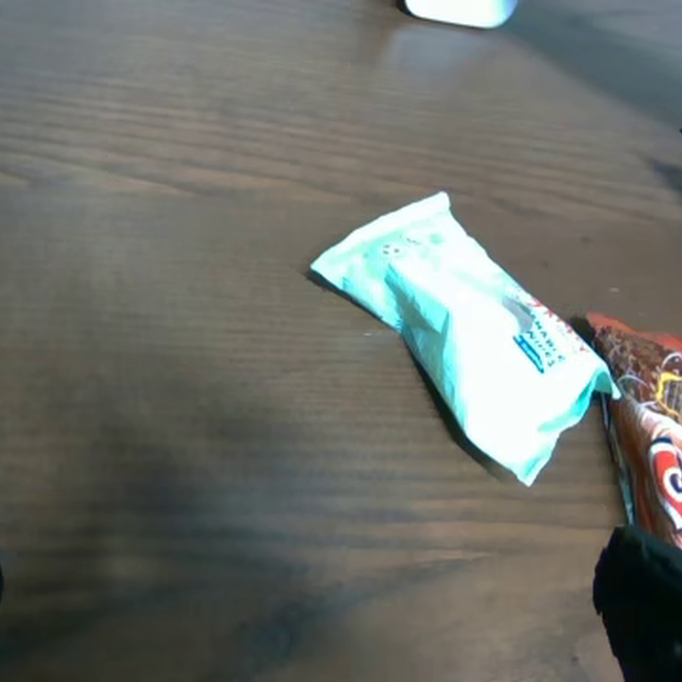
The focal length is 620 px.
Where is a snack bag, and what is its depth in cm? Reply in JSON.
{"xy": [514, 370], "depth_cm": 22.9}
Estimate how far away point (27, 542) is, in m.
0.190
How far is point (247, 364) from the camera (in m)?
0.244
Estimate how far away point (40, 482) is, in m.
0.202
